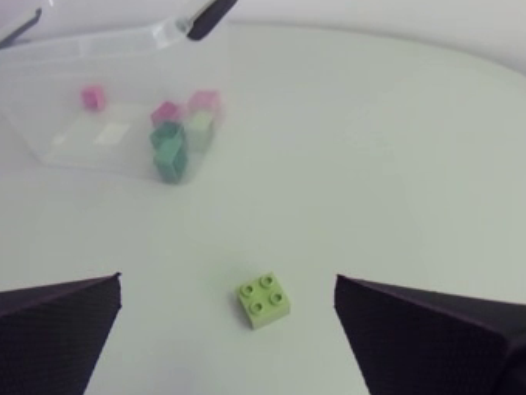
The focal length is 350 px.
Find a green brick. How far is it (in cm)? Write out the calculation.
Position in the image: (265, 302)
Edge pixels: (254, 280), (273, 319)
Size in pixels = √((273 - 254)² + (319 - 280)²) = 43 px
Real size ≈ 3.3 cm
Distance = focal length × real size / size in pixels = 350 × 3.3 / 43 = 26.9 cm
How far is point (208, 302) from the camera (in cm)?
27.6
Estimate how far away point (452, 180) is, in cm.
32.4
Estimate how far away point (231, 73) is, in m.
0.503
